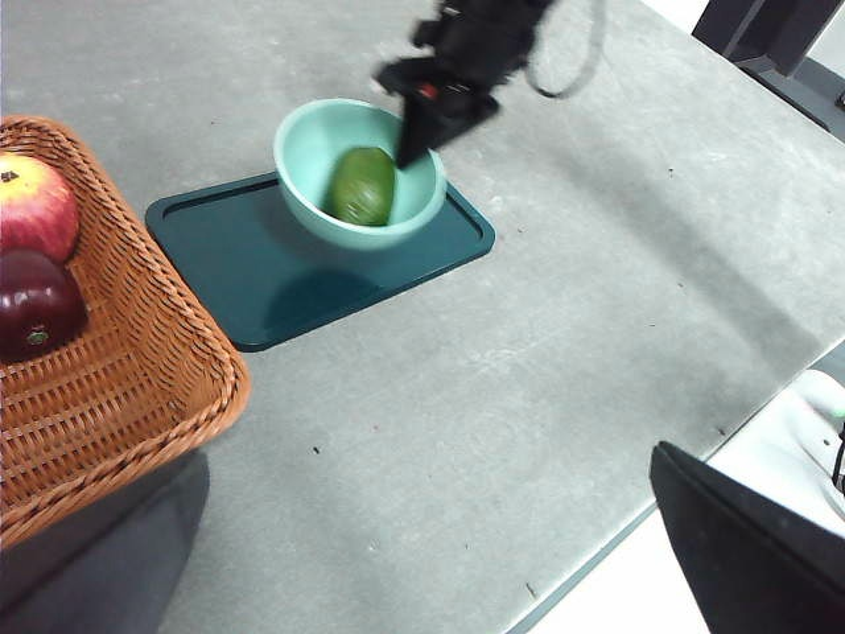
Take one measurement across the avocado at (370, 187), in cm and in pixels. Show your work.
Real size: about 5.2 cm
Edges: (329, 177), (393, 193)
Size in pixels = sqrt((393 - 329)^2 + (193 - 177)^2) = 66 px
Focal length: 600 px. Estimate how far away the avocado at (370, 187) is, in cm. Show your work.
Depth = focal length * real size / size in pixels = 600 * 5.2 / 66 = 47.3 cm
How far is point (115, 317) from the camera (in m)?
0.400
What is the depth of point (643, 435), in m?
0.456
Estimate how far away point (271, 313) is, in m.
0.440
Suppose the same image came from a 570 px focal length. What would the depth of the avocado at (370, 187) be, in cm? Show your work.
Depth = focal length * real size / size in pixels = 570 * 5.2 / 66 = 44.9 cm
